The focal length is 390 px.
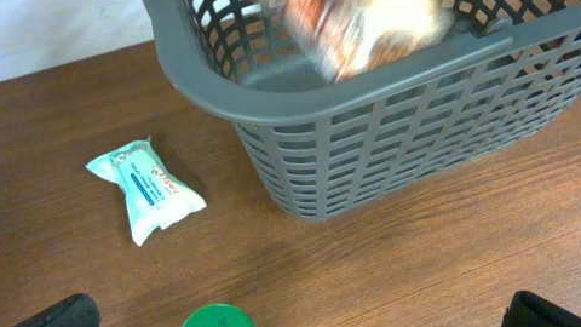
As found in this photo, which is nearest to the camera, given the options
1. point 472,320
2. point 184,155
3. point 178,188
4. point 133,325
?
point 472,320

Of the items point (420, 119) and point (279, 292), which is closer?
point (420, 119)

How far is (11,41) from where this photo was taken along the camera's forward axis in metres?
0.563

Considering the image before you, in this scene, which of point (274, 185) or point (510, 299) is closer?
point (274, 185)

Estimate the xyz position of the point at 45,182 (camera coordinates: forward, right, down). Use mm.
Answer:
(510, -307, 24)

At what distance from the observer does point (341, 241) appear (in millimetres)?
439

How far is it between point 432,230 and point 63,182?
455mm

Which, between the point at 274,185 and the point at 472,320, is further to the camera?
the point at 472,320

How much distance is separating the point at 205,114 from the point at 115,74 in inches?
6.38

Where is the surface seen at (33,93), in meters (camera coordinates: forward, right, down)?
(0.588, -0.368, -0.099)

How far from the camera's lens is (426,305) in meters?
0.396

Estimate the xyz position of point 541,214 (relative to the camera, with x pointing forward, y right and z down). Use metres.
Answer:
(0.435, 0.292, 0.060)

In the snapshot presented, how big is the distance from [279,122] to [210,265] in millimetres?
296

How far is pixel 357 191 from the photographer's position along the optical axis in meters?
0.386

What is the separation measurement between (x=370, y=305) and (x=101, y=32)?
20.83 inches

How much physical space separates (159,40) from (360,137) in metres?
0.132

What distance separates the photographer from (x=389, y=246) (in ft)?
1.415

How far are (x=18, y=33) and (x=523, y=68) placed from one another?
61.5 cm

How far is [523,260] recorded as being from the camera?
16.16 inches

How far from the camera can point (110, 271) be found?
17.46 inches

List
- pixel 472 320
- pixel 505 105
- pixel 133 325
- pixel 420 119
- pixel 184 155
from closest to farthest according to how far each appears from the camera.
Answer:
pixel 420 119
pixel 505 105
pixel 472 320
pixel 133 325
pixel 184 155

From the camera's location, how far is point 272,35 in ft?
1.640

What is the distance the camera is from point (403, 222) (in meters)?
0.445
